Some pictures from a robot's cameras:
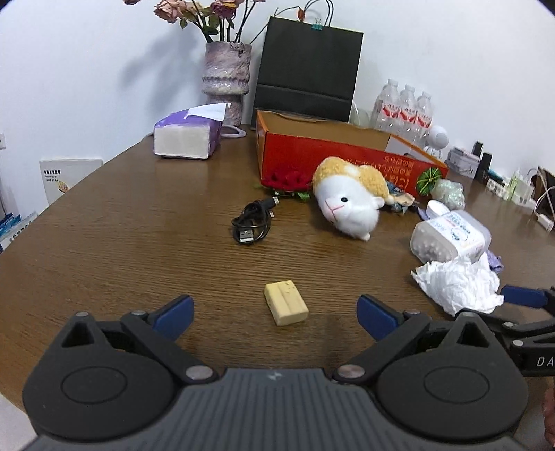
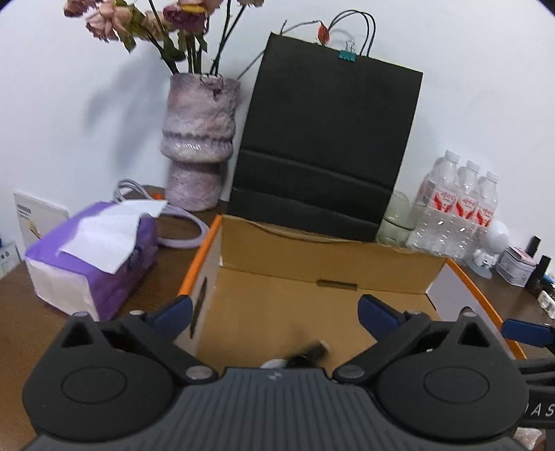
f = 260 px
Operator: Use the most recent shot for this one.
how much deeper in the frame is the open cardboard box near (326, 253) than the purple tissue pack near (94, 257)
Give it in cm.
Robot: 13.6 centimeters
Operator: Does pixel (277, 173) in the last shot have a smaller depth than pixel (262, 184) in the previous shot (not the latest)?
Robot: No
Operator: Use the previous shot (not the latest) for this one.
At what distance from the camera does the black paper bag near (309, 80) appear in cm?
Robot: 58.2 centimeters
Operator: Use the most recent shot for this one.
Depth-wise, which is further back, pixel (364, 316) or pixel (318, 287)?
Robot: Pixel (318, 287)
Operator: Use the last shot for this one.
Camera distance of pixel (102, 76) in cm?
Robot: 44.9 centimeters
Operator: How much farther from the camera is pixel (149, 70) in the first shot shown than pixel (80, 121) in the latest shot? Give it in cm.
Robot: 13.8 centimeters
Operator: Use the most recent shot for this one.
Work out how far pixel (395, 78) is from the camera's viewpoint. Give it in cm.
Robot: 31.1 centimeters
